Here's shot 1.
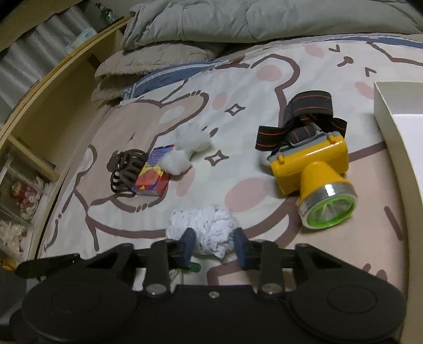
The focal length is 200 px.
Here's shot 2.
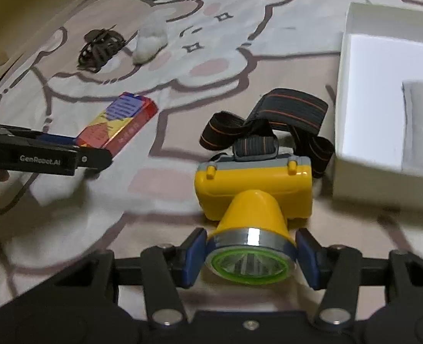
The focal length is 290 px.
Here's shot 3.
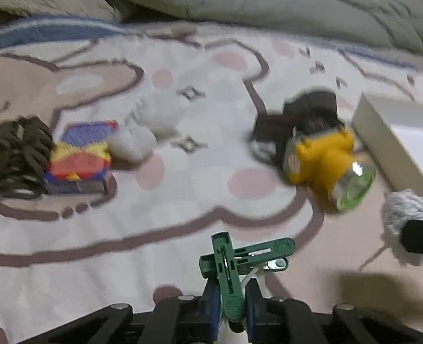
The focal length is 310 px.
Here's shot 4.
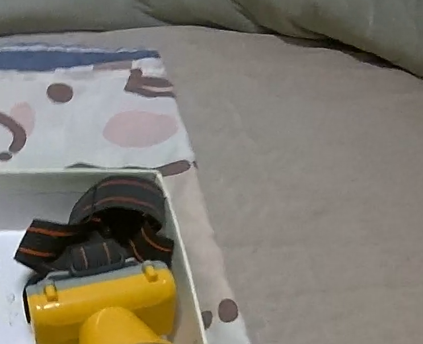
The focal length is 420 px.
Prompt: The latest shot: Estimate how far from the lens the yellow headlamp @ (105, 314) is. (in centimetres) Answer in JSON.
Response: {"result_cm": 18.2}

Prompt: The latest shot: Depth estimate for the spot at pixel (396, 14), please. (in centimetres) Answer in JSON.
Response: {"result_cm": 69.3}

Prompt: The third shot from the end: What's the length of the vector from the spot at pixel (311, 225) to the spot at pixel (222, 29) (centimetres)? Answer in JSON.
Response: {"result_cm": 34.6}

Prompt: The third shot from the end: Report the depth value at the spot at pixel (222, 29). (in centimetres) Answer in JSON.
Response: {"result_cm": 41.0}

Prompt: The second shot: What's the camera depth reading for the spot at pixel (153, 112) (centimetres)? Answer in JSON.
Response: {"result_cm": 31.0}

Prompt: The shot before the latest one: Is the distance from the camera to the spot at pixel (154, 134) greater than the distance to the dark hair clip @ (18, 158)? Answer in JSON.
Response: {"result": true}

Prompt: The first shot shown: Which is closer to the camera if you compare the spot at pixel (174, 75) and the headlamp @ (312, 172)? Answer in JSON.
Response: {"result": "headlamp @ (312, 172)"}

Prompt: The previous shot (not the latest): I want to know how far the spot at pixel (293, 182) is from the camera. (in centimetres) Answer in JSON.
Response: {"result_cm": 28.9}

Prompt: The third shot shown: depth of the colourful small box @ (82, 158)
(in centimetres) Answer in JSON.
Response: {"result_cm": 27.0}

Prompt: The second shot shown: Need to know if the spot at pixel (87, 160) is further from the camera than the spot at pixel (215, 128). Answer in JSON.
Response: {"result": true}

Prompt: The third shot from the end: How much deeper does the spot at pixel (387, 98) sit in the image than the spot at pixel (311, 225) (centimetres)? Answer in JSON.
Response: {"result_cm": 4.9}

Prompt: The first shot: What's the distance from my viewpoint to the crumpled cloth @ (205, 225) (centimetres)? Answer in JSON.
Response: {"result_cm": 16.5}

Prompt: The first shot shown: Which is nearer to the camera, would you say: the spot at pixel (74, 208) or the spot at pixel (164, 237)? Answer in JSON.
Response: {"result": "spot at pixel (164, 237)"}

